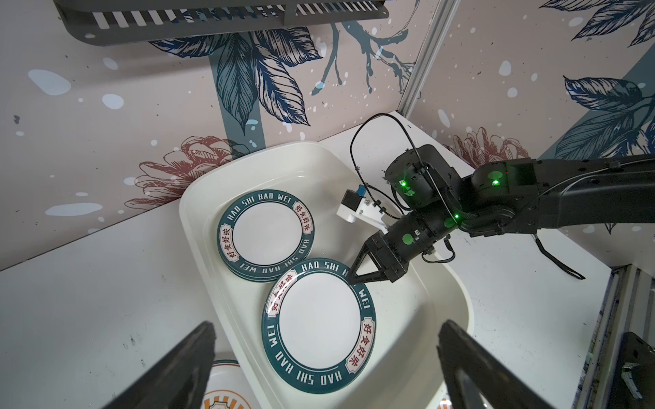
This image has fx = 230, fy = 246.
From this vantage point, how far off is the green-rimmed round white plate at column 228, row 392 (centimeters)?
31.4 cm.
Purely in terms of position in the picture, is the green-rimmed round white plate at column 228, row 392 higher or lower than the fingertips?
Lower.
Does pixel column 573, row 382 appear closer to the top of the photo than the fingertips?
No.
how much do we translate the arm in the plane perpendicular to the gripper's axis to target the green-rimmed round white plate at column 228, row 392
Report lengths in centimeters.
Left: 13.3 cm and down: 27.4 cm.
